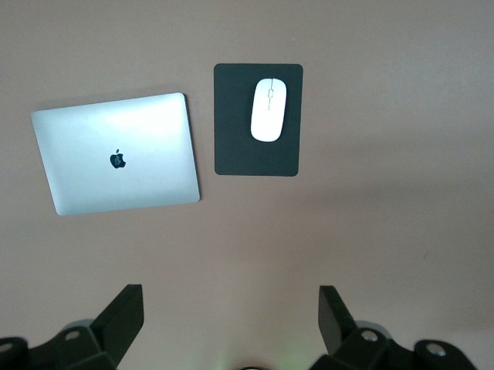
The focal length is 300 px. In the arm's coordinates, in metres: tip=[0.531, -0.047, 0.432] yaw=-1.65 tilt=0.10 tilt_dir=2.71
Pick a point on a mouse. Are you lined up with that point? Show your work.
Mouse: pixel (270, 95)
Going straight down, the gripper lands at: (252, 178)
Offset right in the picture ≈ 0.036 m
Offset up in the picture ≈ 0.155 m
Picture right, in the arm's axes = (cos(yaw), sin(yaw)) = (cos(-1.65), sin(-1.65)) = (-0.079, -0.997)
Picture up, in the arm's axes = (-sin(yaw), cos(yaw)) = (0.997, -0.079)
Move = offset right * picture right + offset up * picture up = 0.036 * (-0.079, -0.997) + 0.155 * (0.997, -0.079) = (0.152, -0.048) m
Target = tip + move = (0.531, -0.047) + (0.152, -0.048) = (0.683, -0.095) m
Distance to move = sqrt(0.152^2 + (-0.048)^2) = 0.159 m
Lined up (within 0.02 m)? 0.159 >= 0.02, so no
